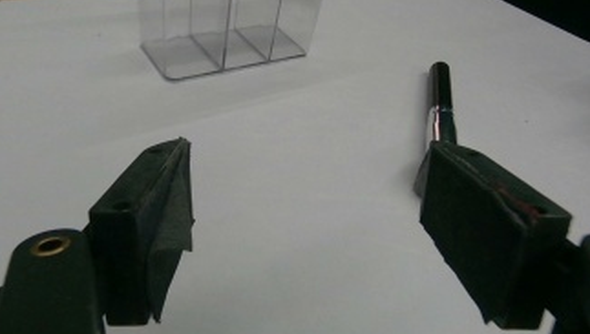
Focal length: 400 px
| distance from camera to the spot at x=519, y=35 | 0.48 m |
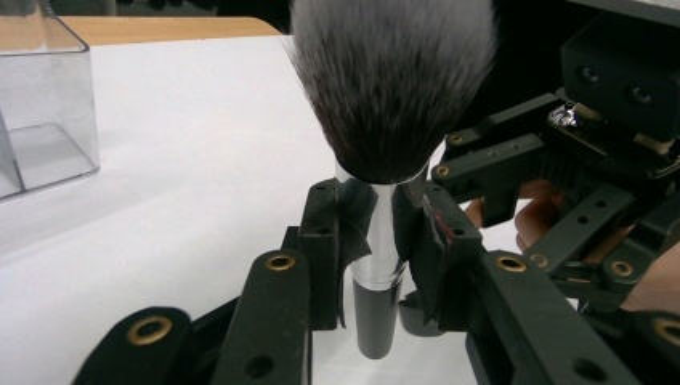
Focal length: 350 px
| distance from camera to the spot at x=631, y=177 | 0.12 m |
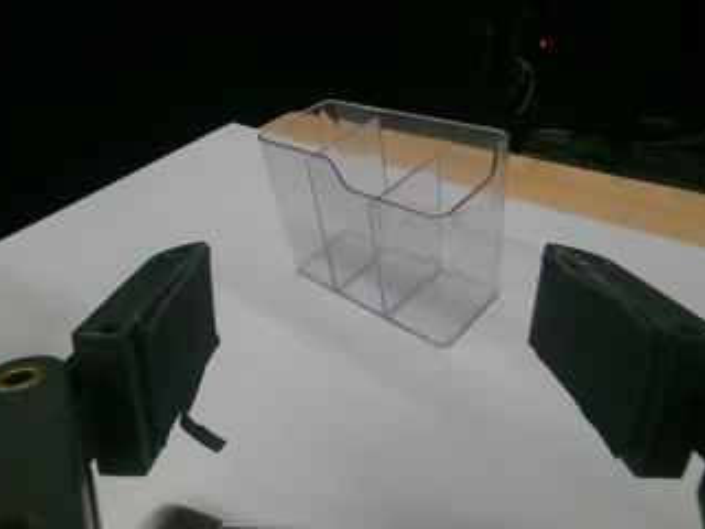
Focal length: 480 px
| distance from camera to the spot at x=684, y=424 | 0.07 m |
